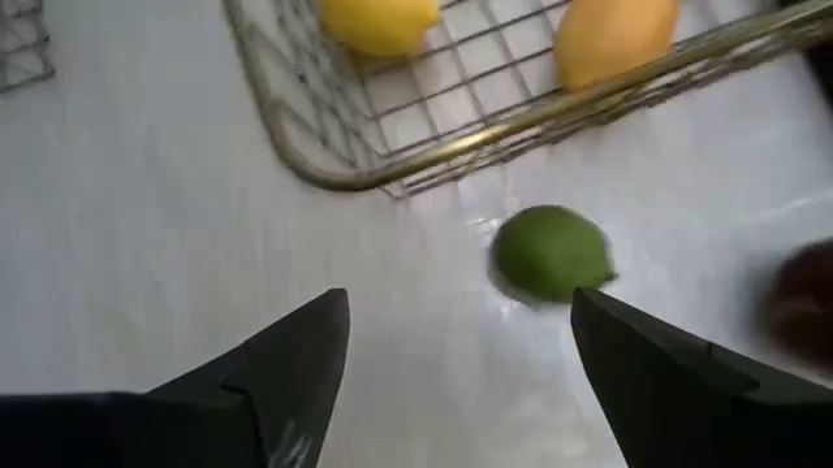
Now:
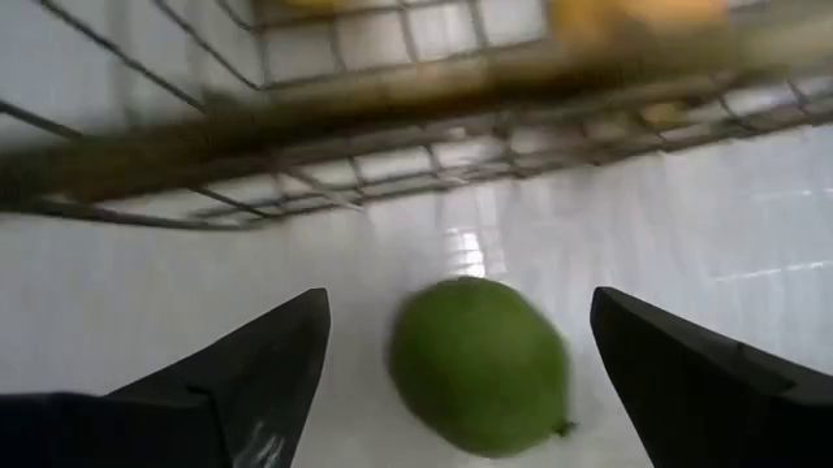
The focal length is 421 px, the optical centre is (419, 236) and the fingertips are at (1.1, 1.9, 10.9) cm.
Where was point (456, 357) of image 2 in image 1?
[540, 247]
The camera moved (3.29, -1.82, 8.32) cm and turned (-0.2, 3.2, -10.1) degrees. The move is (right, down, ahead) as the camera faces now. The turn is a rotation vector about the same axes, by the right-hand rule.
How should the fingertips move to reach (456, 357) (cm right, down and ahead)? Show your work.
Same point in image 1: (540, 247)
Lens distortion: small
Corrected for the turn = (540, 247) rotated by (0.2, -3.2, 10.1) degrees = (511, 264)
Disparity in y = 264 - 357 = -93 px
Pixels from centre = 264 - 236 = 28 px
Depth = (focal length * move down - pixels from centre * move ahead) / disparity = (421 * (-1.82) - 28 * 8.32) / (-93) = (-766.22 - 232.96) / (-93) = -999.18 / (-93) = 10.7 cm
Right of the camera = (x - centre x) * depth / focal length = (456 - 419) * 10.7 / 421 = 0.9 cm
Down from the camera = (y - centre y) * depth / focal length = (357 - 236) * 10.7 / 421 = 3.1 cm
From the fingertips = (right, down, depth) - fingertips = (0.9, 3.1, 10.7) - (1.1, 1.9, 10.9) = (-0.2, 1.2, -0.2) cm
Between the fingers? maybe
